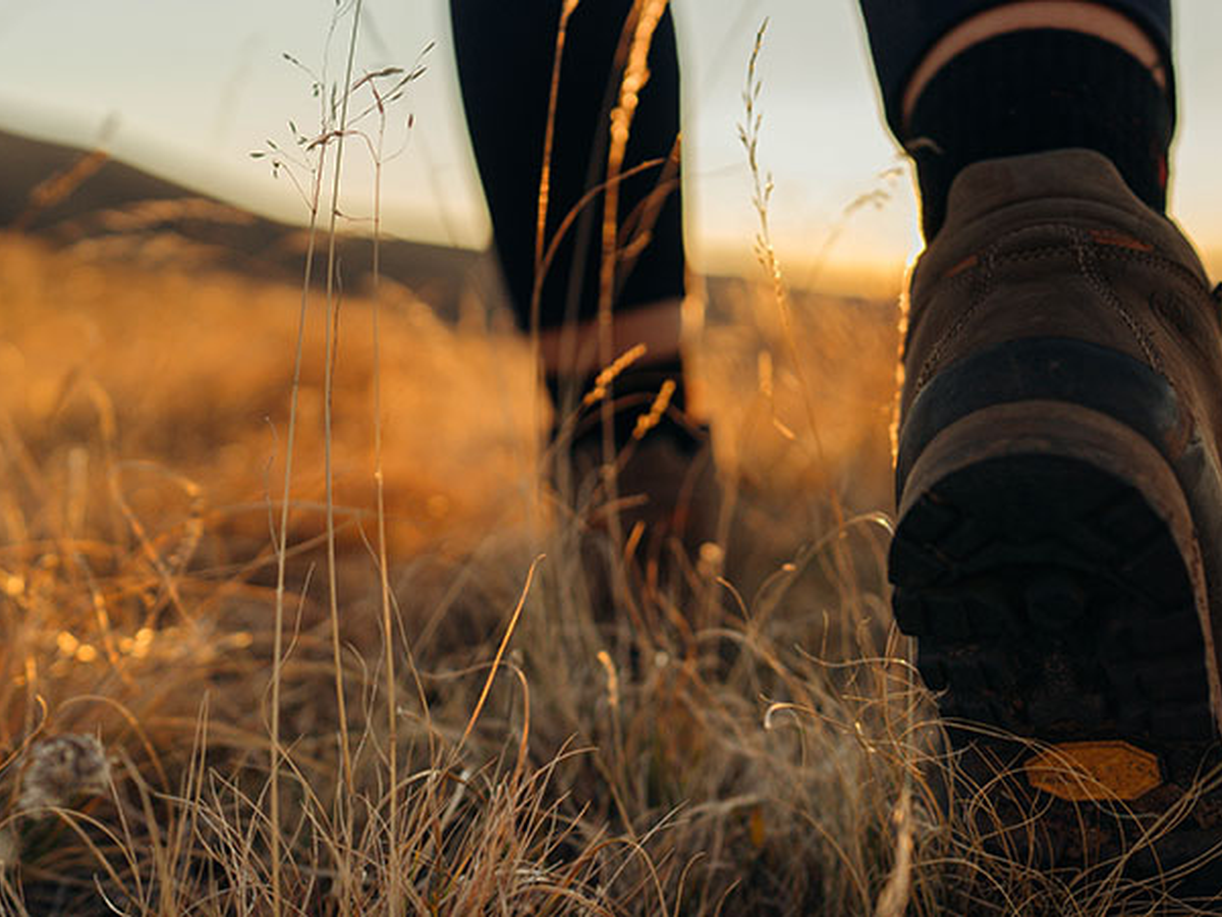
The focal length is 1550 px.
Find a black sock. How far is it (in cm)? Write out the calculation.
Pixel: (1039, 113)
Opposite edges: (907, 127), (1172, 100)
Size in the image = sqrt((1172 - 907)**2 + (127 - 100)**2) = 266 px
Real size ~ 9.0 cm
Distance from the camera = focal length * real size / size in the image = 1550 * 9.0 / 266 = 52.4 cm
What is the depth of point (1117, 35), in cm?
51.9
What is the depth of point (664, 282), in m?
0.719
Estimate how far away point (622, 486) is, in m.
0.748
